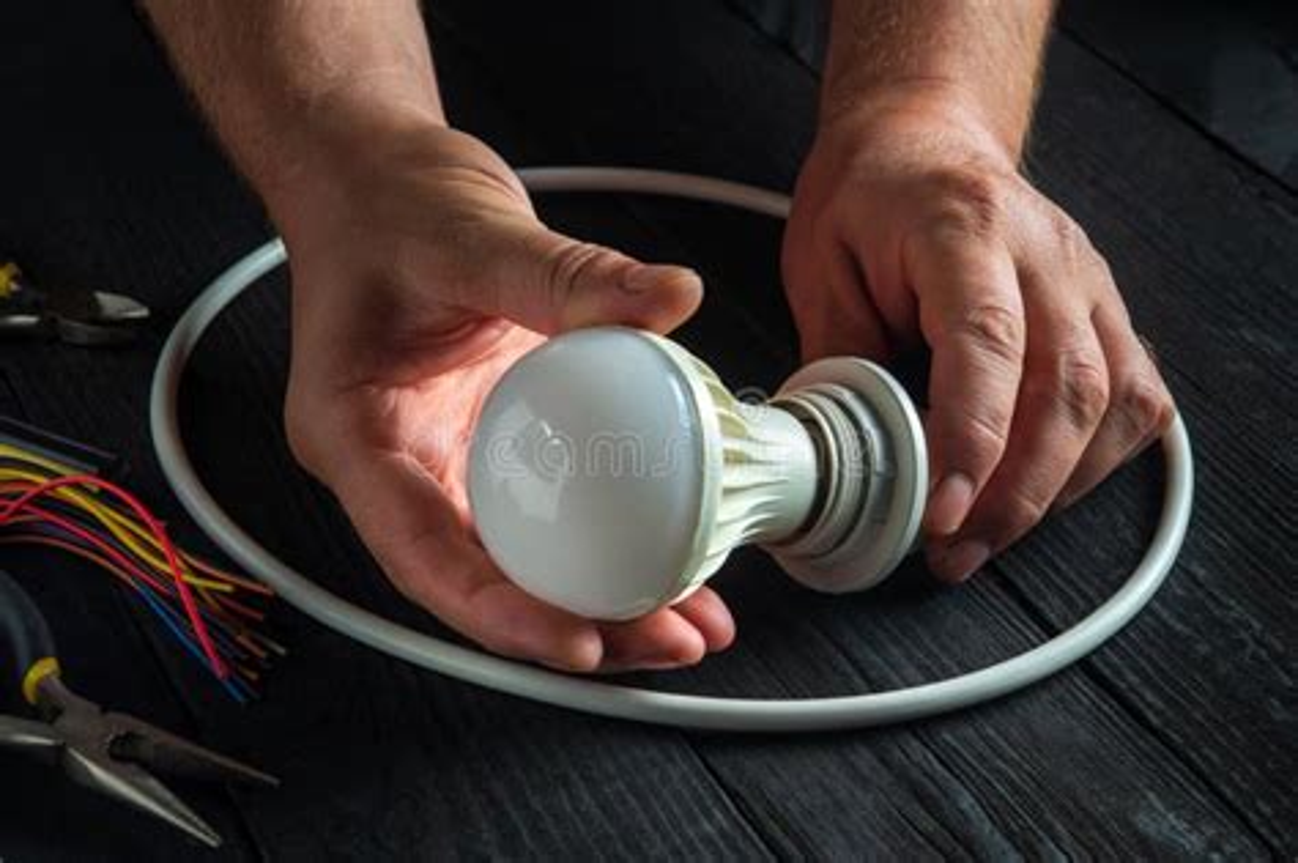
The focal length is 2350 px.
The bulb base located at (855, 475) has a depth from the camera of 70.8 cm.
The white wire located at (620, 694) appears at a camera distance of 72.2 cm.
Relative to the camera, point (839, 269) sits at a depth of 82.1 cm.
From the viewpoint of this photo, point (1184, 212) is 94.5 cm away.
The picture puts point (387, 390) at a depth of 75.2 cm.
